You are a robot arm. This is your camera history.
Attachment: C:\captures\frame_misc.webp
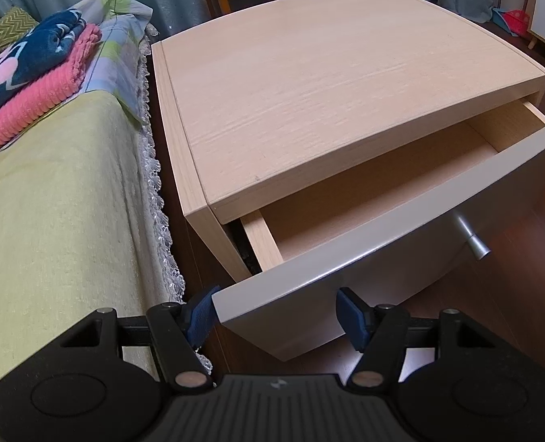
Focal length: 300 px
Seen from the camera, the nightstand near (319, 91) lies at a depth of twenty centimetres.
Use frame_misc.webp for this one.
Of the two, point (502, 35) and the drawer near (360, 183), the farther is point (502, 35).
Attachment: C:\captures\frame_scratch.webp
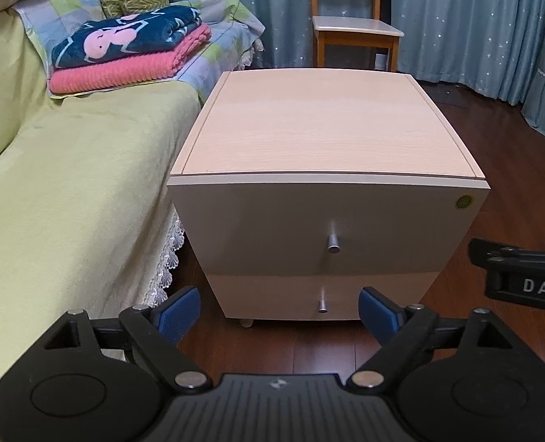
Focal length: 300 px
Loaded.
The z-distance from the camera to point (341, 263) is forty-one centimetres.
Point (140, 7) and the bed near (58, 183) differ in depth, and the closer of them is the bed near (58, 183).
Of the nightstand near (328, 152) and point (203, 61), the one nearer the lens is the nightstand near (328, 152).
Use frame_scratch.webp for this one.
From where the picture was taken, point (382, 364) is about six centimetres away.
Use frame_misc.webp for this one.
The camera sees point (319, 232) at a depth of twenty-eight centimetres.
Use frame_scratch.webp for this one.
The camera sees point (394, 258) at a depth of thirty-nine centimetres.
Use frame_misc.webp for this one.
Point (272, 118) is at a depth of nineteen centimetres.
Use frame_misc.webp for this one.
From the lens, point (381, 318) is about nine centimetres away.
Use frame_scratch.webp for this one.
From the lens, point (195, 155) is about thirty-five centimetres away.
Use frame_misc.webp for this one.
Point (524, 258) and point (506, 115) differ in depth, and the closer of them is point (506, 115).
